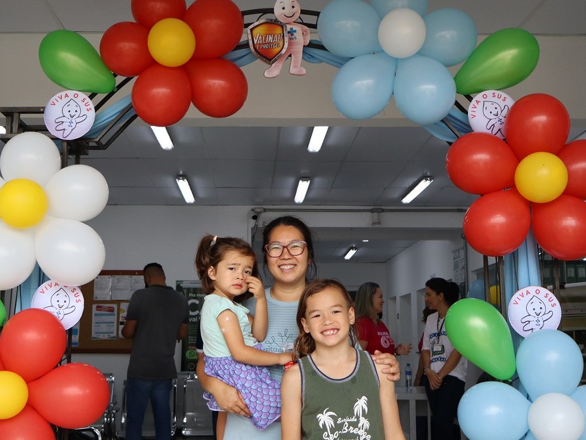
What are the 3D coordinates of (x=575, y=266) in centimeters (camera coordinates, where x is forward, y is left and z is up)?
(631, -262, -44)

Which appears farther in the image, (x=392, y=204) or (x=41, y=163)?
(x=392, y=204)

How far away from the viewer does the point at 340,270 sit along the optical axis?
662 inches

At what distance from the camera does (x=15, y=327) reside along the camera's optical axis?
2.28m

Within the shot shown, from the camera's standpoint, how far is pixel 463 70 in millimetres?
2703

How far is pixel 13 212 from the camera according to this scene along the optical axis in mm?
2288

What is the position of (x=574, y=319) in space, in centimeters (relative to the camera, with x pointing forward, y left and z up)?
(527, -218, -77)

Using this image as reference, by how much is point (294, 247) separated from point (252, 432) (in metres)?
0.67

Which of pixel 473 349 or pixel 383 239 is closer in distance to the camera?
pixel 473 349

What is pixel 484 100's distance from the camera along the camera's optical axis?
104 inches

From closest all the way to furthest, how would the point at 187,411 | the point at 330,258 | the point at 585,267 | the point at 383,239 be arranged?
1. the point at 585,267
2. the point at 187,411
3. the point at 383,239
4. the point at 330,258

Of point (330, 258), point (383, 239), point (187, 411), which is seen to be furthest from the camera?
point (330, 258)

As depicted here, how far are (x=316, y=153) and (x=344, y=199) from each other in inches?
88.8

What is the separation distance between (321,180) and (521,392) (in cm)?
549

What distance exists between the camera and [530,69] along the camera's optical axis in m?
2.61

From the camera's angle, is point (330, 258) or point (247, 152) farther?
point (330, 258)

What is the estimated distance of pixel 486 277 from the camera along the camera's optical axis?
2890mm

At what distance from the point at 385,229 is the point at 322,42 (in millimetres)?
6842

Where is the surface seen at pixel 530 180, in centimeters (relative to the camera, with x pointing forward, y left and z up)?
(238, -83, 14)

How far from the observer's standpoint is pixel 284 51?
2.74 metres

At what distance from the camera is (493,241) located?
7.92 ft

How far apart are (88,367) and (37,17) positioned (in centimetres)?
253

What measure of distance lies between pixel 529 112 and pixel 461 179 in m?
0.33
